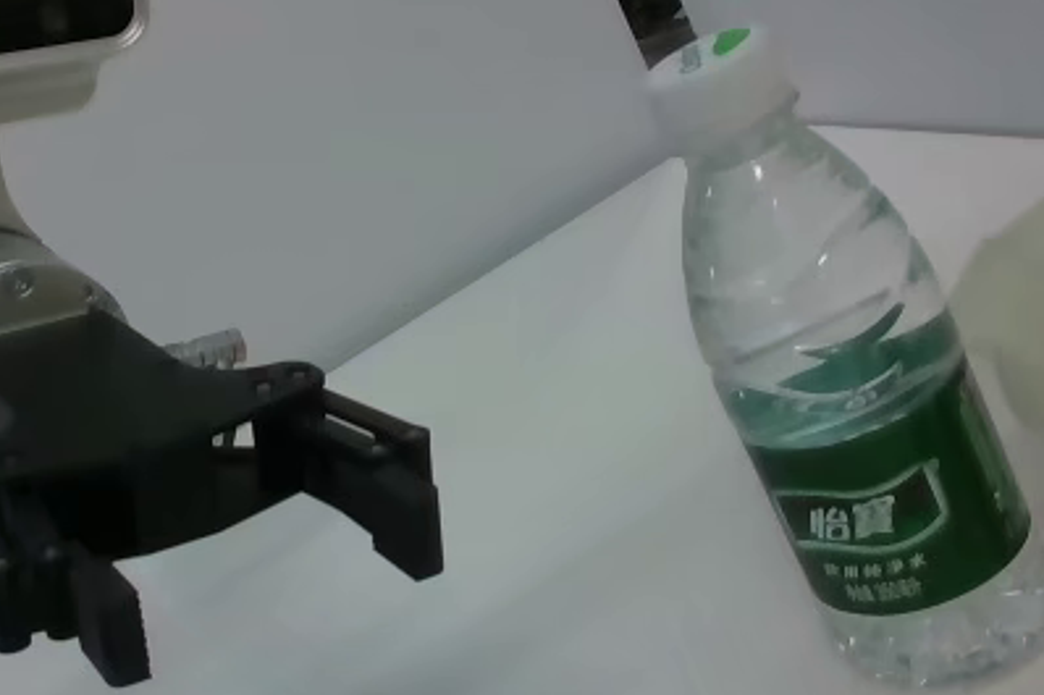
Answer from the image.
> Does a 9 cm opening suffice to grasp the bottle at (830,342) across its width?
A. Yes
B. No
A.
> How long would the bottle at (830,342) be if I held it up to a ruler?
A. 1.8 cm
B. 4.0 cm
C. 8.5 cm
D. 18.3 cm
D.
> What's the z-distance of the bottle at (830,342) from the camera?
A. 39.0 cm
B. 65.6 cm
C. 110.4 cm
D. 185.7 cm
A.
